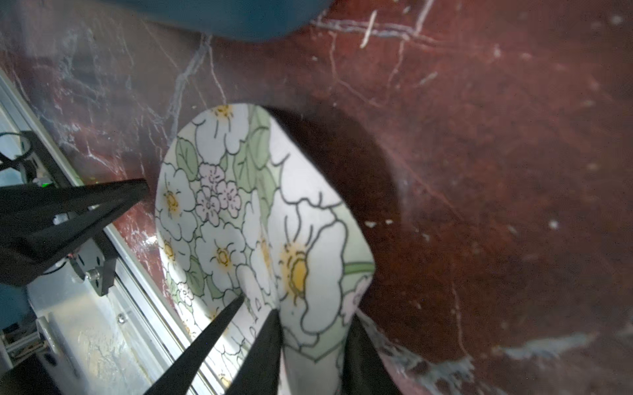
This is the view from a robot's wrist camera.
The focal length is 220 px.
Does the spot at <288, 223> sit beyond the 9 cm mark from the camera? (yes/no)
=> no
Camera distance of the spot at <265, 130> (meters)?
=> 0.082
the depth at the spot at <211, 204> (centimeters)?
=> 12.3
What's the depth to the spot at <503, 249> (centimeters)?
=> 6.4
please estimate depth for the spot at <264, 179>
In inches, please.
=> 3.2
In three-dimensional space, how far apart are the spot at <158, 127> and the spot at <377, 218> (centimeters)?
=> 13.8
